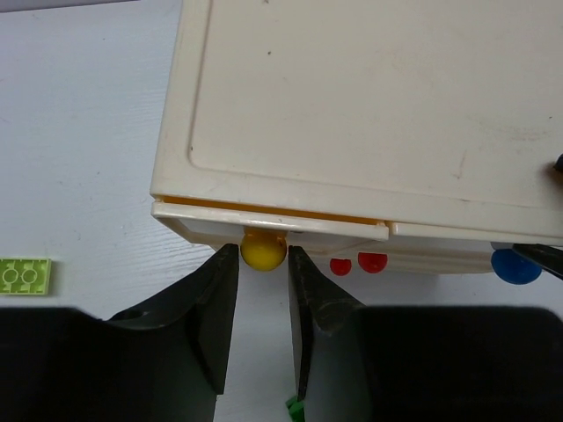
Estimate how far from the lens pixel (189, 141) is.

Approximately 10.9 cm.

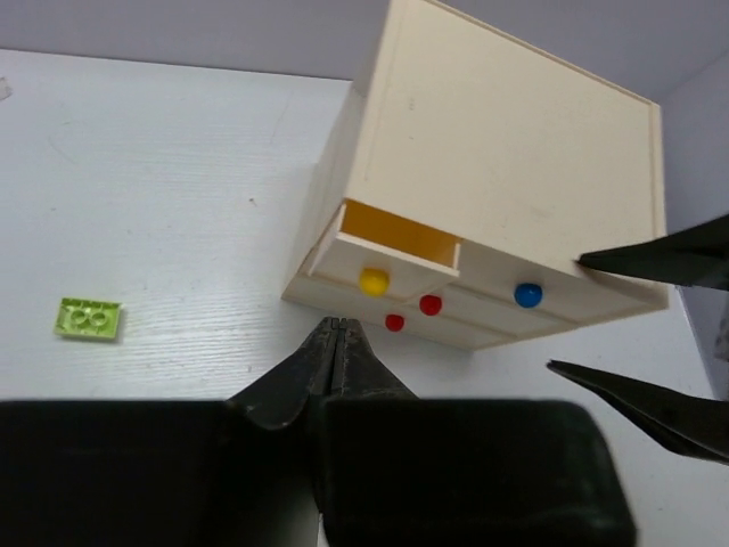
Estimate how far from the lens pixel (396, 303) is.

Approximately 38.2 cm.

